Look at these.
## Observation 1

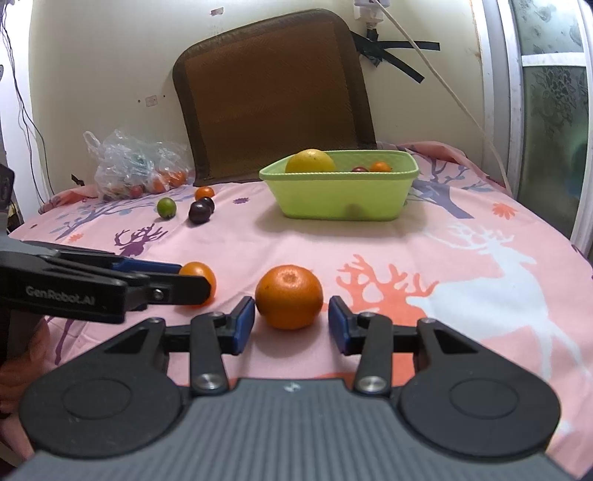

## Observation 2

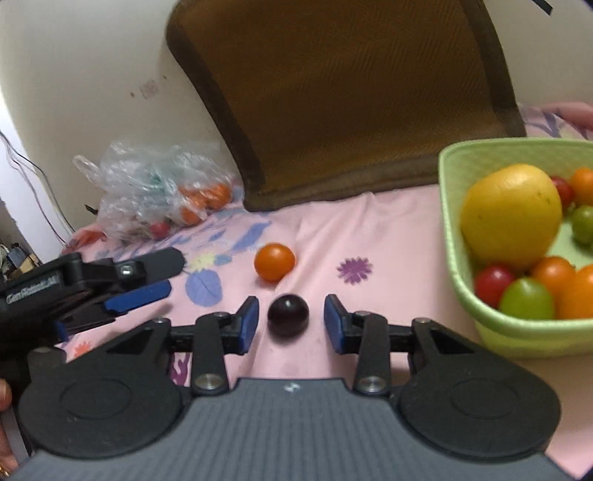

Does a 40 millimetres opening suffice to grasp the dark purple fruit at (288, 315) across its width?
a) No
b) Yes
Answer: b)
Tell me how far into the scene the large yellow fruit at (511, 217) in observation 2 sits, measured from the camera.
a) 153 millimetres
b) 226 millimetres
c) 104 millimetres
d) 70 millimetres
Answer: c)
